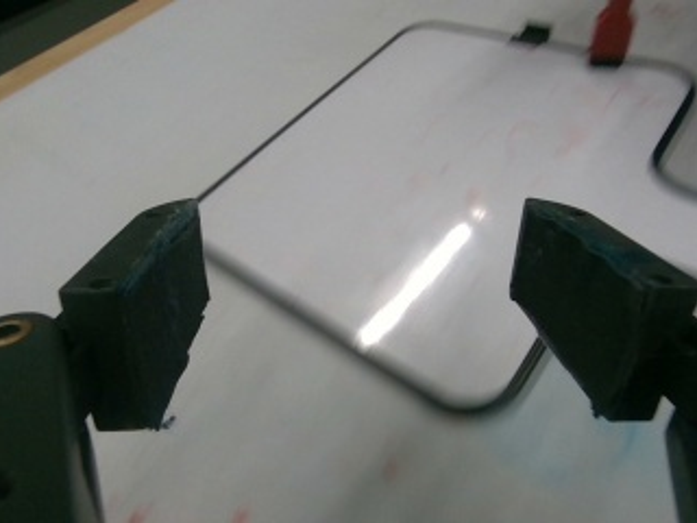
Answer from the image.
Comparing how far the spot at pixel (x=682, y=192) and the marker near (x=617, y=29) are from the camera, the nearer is the spot at pixel (x=682, y=192).
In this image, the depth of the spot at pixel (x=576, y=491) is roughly 0.13 m.
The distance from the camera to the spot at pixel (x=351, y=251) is 0.19 m.
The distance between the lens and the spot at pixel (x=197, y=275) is 0.10 m.
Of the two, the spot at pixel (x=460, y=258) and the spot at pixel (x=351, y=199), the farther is the spot at pixel (x=351, y=199).
